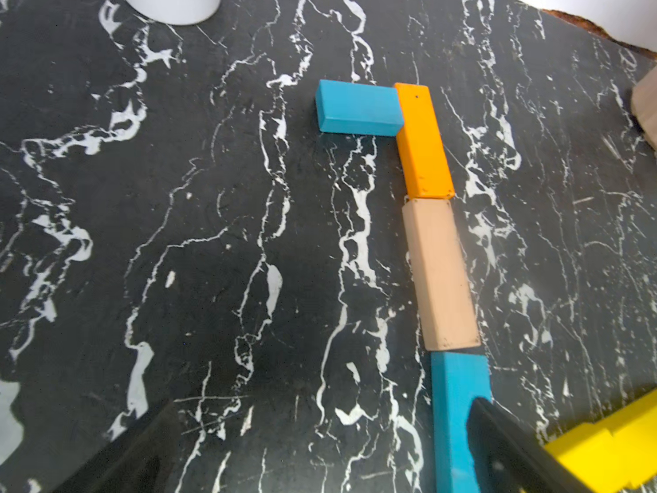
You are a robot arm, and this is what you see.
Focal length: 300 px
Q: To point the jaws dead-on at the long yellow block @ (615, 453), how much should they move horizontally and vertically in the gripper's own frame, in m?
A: In the gripper frame, pointing the fingers straight at the long yellow block @ (615, 453) calls for a shift of 0.174 meters to the right and 0.096 meters down.
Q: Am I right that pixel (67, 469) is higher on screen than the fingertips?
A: No.
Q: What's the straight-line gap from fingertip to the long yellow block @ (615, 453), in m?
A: The gap from the gripper tips to the long yellow block @ (615, 453) is around 0.204 meters.
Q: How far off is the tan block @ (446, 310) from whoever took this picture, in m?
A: The range from the camera to the tan block @ (446, 310) is 0.178 meters.
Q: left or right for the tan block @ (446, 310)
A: Measured against the claw, the tan block @ (446, 310) lies right.
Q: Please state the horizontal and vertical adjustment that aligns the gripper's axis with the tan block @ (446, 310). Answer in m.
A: Aligning the claw with the tan block @ (446, 310) in gripper coordinates takes 0.073 meters to the right and 0.025 meters down.
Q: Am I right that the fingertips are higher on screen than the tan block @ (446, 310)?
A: No.
